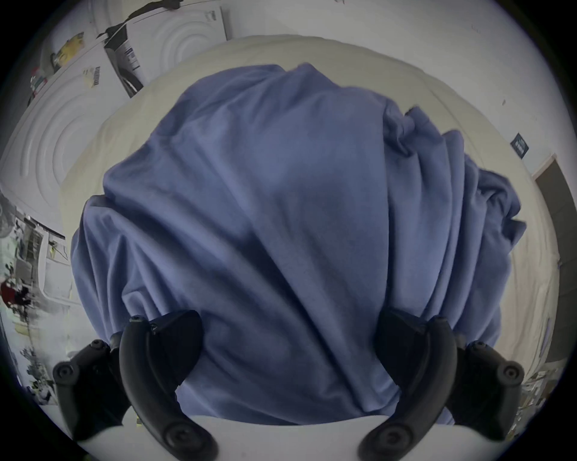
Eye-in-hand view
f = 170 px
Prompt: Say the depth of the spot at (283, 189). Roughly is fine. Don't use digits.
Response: seventeen centimetres

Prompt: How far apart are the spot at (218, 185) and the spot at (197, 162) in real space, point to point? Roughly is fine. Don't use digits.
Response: six centimetres

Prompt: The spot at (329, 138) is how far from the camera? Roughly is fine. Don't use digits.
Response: eighteen centimetres

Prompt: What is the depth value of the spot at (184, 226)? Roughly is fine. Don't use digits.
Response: sixteen centimetres

